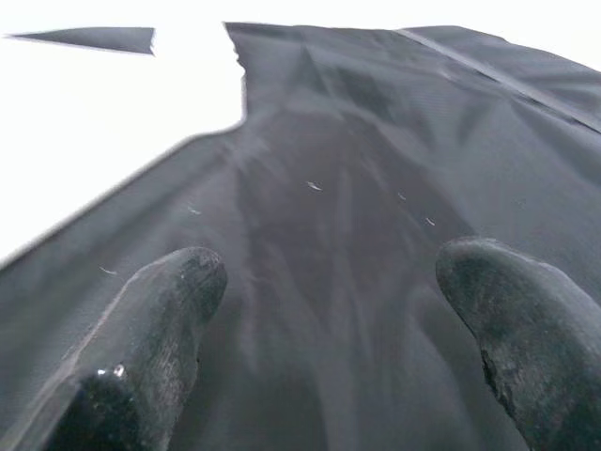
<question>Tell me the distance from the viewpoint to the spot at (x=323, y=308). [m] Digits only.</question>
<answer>0.135</answer>
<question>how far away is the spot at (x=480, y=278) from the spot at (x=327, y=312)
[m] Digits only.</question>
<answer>0.062</answer>
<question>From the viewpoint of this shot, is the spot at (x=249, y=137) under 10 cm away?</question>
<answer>No</answer>
